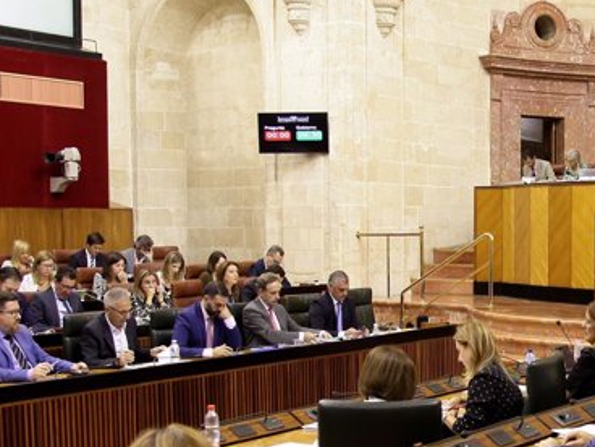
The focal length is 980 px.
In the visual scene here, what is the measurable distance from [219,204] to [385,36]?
12.3 ft

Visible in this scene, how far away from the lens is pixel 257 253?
14156 mm

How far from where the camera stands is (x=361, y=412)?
134 inches

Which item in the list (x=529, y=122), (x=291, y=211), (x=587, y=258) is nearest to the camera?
(x=587, y=258)

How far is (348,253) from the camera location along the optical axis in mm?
12107

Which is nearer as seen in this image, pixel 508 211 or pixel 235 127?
pixel 508 211

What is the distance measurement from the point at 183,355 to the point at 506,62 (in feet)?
28.6

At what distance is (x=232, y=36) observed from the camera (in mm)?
14328

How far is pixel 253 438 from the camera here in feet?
13.7

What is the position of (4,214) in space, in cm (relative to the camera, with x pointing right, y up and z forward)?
(-356, 10, 1240)

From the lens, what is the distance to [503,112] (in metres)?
13.9

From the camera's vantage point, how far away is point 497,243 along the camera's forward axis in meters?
11.3

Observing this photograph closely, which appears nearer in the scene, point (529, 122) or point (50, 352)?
point (50, 352)

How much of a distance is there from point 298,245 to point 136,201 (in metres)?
3.18

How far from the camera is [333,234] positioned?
12.1 m

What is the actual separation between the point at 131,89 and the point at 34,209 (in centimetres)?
257

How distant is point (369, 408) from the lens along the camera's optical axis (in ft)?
11.2

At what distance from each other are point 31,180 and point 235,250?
3024mm

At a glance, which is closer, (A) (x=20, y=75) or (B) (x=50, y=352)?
(B) (x=50, y=352)

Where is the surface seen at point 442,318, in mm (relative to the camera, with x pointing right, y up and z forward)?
(1620, -1059, 10900)

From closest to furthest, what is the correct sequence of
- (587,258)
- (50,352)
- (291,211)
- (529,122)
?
(50,352), (587,258), (291,211), (529,122)

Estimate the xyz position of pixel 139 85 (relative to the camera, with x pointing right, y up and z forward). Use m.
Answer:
(-2.23, 1.96, 14.39)

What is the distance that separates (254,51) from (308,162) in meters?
2.48
